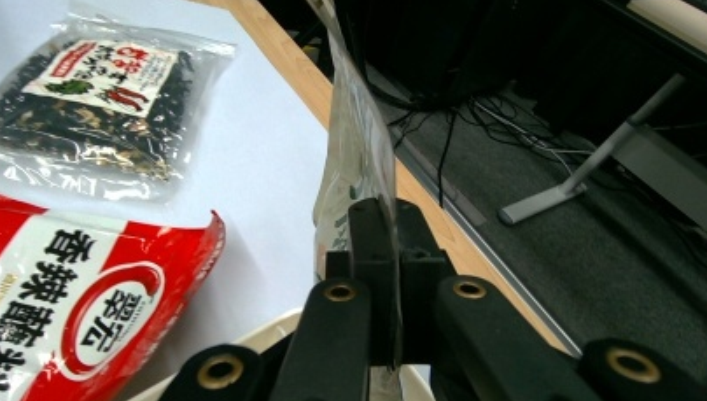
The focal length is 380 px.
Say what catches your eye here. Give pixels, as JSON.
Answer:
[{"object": "pouch", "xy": [354, 158]}]

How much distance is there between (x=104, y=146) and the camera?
32.6 cm

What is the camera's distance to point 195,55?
0.45 metres

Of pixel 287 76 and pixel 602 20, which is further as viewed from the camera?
pixel 602 20

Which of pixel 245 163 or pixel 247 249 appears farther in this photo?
pixel 245 163

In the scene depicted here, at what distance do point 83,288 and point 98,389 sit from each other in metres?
0.10

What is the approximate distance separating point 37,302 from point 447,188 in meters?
1.33

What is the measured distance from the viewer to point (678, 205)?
1.29 meters

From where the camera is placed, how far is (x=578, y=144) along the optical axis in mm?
1847

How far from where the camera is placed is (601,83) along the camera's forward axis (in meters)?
1.69

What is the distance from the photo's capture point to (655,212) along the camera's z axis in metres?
1.68

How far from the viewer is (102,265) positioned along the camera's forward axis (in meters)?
0.28

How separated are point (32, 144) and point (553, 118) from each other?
2070 mm

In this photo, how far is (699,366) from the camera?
1211 mm

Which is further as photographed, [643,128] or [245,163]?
[643,128]

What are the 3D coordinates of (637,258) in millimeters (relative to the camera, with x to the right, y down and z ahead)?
(1088, 222, 1460)

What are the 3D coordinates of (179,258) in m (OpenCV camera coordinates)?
(-0.132, 0.044, 0.284)

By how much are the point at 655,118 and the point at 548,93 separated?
605 millimetres
